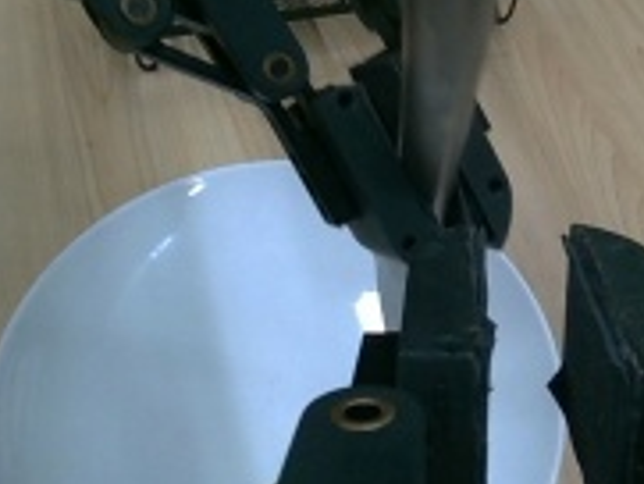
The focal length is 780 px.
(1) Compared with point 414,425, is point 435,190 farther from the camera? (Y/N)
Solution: Y.
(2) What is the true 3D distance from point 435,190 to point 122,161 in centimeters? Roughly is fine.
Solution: 26 cm.
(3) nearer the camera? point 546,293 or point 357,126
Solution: Point 357,126.
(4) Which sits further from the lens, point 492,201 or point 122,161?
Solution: Point 122,161.
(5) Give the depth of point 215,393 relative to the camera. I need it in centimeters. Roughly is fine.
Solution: 30 cm.
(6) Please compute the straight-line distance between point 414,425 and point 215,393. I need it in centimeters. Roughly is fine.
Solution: 24 cm.
